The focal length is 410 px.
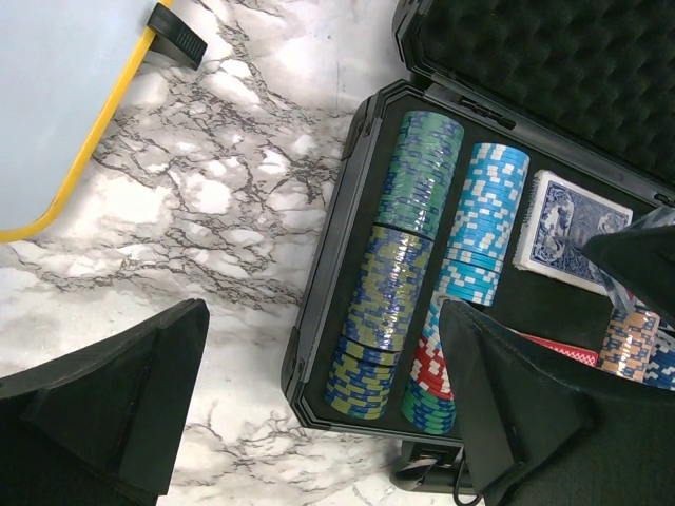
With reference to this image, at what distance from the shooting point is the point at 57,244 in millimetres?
232

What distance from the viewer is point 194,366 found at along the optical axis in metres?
0.135

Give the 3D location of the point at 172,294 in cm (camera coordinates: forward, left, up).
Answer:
(25.5, 10.4, -2.3)

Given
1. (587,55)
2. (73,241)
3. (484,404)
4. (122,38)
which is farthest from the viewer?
(587,55)

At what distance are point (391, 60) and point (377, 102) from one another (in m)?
0.075

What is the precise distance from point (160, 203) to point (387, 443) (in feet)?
0.775

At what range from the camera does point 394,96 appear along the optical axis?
9.34 inches

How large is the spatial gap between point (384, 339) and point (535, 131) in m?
0.168

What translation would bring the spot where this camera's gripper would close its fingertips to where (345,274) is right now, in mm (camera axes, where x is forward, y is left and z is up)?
(90, -9, 9)

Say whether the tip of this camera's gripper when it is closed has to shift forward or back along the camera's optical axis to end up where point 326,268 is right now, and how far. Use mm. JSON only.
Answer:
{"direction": "forward", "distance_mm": 95}

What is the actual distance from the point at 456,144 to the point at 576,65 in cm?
10.8

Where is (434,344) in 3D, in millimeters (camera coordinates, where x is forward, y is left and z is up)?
(251, -57, -52)

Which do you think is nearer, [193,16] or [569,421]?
[569,421]

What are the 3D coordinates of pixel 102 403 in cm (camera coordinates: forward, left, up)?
(8.3, 4.8, -2.9)

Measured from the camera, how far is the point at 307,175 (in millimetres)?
277

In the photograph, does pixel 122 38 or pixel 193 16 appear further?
pixel 193 16

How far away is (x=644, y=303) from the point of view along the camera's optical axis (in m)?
0.210

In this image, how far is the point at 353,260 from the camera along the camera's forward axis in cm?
23.9

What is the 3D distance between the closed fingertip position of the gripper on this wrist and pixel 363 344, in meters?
0.088

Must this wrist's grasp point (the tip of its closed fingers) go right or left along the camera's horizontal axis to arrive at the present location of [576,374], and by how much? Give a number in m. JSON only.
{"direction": "right", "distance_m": 0.053}

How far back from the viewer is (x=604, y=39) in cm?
25.6

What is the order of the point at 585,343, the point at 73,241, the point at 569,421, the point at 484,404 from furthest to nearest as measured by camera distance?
the point at 585,343 > the point at 73,241 > the point at 484,404 > the point at 569,421

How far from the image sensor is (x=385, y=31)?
285 millimetres

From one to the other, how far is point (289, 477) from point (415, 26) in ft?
0.978

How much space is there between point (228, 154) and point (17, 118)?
0.348 feet

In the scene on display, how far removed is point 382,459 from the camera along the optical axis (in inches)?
12.39

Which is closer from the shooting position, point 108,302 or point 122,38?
point 122,38
